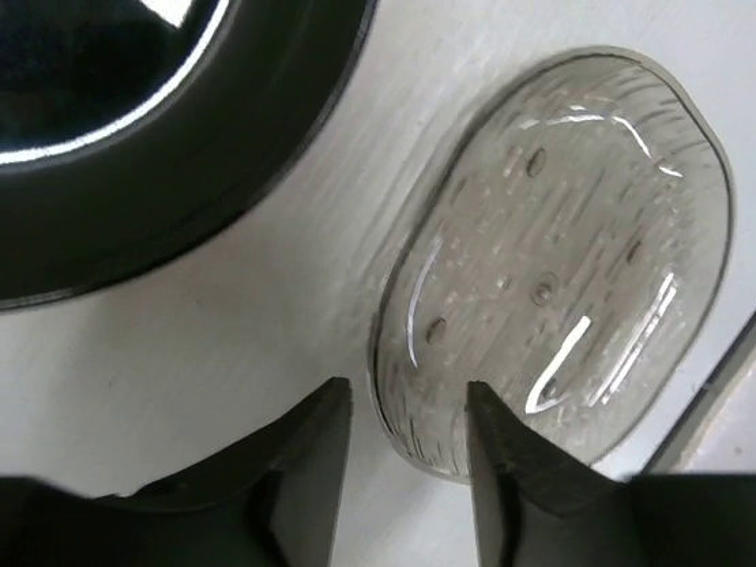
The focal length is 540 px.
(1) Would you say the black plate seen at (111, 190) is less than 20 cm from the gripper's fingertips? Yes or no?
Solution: yes
